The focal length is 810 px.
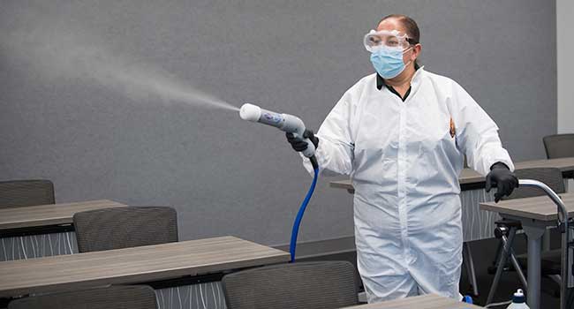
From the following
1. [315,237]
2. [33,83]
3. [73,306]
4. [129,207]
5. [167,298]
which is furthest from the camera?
[315,237]

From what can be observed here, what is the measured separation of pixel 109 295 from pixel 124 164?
3.74m

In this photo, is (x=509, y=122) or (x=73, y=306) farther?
(x=509, y=122)

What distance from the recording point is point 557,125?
8000 mm

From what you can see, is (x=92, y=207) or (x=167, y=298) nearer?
(x=167, y=298)

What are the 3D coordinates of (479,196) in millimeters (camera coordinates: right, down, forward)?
(1241, 270, 5180)

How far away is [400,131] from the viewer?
9.71ft

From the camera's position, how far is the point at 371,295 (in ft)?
9.98

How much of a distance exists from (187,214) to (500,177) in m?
3.90

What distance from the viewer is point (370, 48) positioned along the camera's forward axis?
3.15 meters

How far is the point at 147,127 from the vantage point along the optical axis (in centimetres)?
600

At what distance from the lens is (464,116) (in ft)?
9.69

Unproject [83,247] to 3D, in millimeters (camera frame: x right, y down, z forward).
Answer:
(-877, 401, 3471)

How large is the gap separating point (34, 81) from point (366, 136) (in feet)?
10.9

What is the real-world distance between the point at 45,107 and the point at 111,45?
2.13ft

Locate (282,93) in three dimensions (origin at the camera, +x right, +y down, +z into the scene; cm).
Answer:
(-4, -50, 652)

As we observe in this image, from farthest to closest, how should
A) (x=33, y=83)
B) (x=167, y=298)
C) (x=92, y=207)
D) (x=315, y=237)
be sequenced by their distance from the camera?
(x=315, y=237)
(x=33, y=83)
(x=92, y=207)
(x=167, y=298)

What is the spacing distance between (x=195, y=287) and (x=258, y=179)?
139 inches

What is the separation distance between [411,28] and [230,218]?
3.54 m

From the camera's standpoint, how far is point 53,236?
4070 millimetres

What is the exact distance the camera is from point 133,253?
126 inches

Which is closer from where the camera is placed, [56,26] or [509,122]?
[56,26]

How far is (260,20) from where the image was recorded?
6.40m
